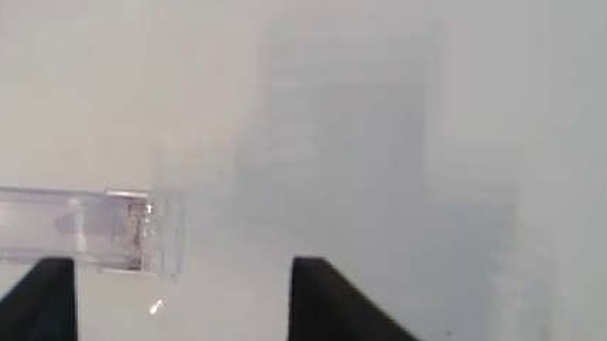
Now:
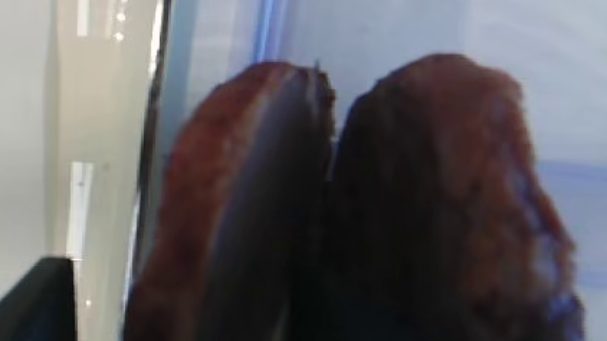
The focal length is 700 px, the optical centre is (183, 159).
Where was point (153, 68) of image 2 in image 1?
out of view
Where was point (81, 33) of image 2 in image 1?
out of view
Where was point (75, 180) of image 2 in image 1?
out of view
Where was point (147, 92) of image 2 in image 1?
out of view
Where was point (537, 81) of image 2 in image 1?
out of view
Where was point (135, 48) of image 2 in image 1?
out of view
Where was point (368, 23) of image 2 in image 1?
out of view
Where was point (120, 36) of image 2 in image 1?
out of view
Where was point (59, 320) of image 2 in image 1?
on the gripper
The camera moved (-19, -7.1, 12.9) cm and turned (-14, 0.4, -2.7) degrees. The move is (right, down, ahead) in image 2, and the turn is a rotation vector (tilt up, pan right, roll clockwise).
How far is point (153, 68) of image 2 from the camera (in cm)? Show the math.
In image 1: out of view, so can't triangulate
Depth by eye ~ 17.4 cm
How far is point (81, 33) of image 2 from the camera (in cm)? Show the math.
In image 1: out of view, so can't triangulate
Depth by eye ~ 17.1 cm
